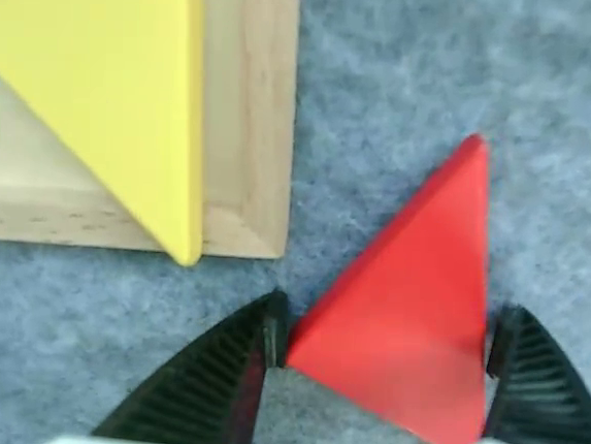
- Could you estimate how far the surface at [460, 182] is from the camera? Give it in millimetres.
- Its depth is about 90 millimetres.
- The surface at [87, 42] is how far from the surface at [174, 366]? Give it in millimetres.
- About 61 millimetres, straight-line.
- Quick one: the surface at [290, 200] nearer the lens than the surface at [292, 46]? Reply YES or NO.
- NO.
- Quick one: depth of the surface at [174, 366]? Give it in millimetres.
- Around 92 millimetres.
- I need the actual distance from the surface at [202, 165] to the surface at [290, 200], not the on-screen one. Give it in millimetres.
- About 21 millimetres apart.
